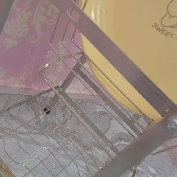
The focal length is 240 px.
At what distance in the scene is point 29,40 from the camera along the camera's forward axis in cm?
55.6

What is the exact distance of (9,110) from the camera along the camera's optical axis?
0.547m

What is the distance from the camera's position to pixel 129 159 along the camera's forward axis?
0.187m

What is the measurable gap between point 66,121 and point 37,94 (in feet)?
0.331

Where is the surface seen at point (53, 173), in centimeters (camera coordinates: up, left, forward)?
(-17.0, 7.7, 50.1)

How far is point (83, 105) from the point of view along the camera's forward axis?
75.1 centimetres

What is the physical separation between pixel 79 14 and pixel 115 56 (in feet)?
0.134

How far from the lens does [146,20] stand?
0.288 metres

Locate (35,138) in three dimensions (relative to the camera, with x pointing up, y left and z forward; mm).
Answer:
(-107, 123, 537)

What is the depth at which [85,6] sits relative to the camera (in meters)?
0.277

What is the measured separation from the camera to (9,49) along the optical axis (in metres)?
0.543

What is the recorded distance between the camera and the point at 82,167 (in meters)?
0.569

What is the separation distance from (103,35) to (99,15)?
113mm

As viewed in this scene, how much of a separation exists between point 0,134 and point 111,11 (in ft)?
1.080

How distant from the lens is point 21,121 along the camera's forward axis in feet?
1.798

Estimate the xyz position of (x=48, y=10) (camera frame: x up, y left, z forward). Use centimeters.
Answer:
(15.2, 8.9, 52.7)

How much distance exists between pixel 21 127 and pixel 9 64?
14.6cm
